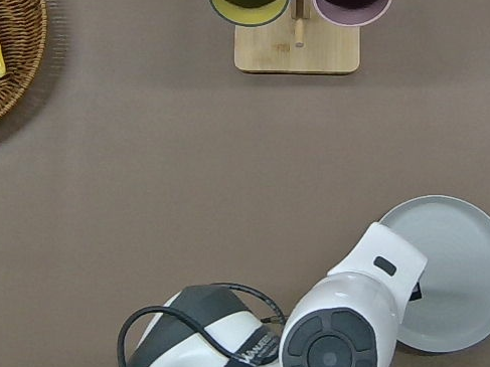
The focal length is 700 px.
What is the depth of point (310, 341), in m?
0.497
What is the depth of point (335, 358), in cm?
49.5
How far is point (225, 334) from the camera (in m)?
0.552
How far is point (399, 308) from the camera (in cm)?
62.9
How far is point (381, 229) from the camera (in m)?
0.650
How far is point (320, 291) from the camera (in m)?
0.536
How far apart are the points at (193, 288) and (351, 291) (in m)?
0.137
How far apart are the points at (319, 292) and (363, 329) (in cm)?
5.1
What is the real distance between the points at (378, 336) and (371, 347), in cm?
1.2
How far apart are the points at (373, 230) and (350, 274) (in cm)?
5.3
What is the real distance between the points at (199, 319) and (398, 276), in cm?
18.8
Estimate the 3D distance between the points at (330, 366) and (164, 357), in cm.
13.0
